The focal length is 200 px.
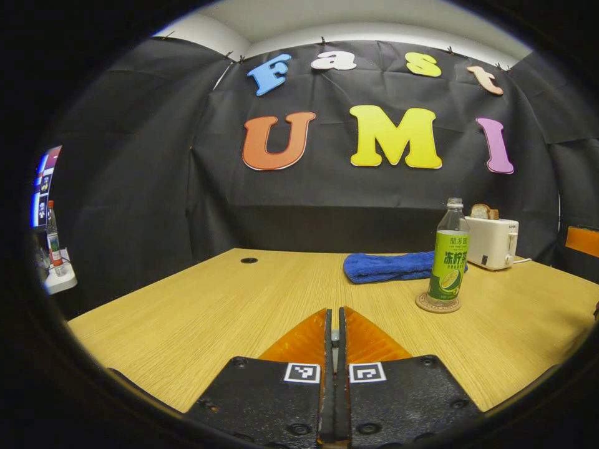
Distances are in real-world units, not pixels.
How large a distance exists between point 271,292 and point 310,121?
2.254ft

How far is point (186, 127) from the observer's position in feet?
2.383

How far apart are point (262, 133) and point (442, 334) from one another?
891 millimetres

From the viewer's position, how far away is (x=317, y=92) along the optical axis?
674 millimetres

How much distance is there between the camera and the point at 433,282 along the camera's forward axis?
25.8 centimetres

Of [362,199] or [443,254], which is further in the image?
[362,199]

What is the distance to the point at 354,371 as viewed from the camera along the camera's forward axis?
0.059 m

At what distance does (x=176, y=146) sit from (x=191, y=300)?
0.767m

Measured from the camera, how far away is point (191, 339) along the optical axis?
20.6 centimetres

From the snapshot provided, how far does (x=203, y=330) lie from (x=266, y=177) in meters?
0.620

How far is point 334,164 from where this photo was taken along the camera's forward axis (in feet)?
2.178

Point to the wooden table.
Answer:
(215,312)

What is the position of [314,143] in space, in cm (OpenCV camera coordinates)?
(4.4, -34.2, 68.1)

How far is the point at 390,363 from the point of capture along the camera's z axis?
0.059m

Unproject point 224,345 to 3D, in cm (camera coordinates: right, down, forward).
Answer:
(-10.9, 17.8, 20.5)

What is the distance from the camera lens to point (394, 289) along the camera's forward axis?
1.184ft

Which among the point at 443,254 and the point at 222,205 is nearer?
the point at 443,254

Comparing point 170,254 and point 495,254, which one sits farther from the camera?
point 170,254
